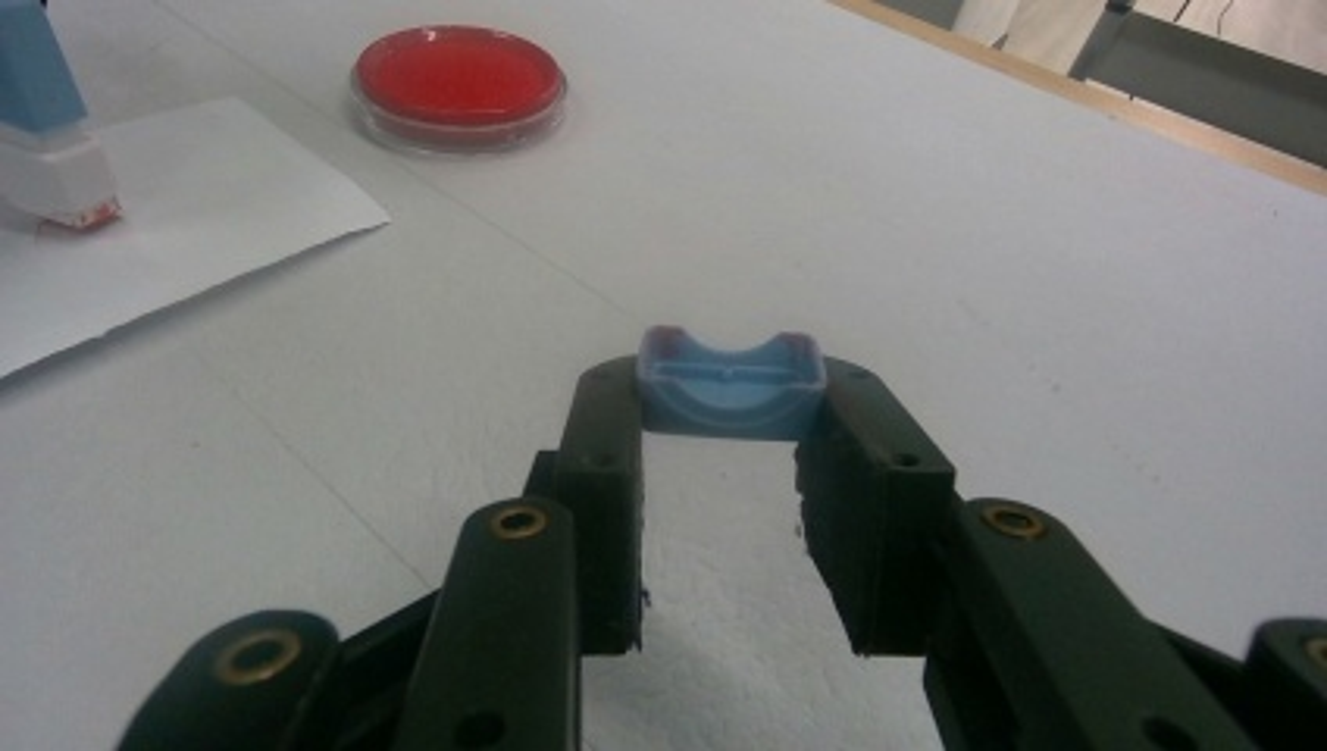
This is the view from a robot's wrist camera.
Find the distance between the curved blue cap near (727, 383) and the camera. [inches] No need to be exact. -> Close to 3 in.
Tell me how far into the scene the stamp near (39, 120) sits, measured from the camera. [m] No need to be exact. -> Looks like 0.16 m.
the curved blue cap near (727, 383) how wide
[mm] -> It measures about 10 mm.
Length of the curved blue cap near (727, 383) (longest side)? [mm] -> I'd guess 22 mm.
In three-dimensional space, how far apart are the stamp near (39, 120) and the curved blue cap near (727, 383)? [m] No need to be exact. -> Straight line: 0.19 m.
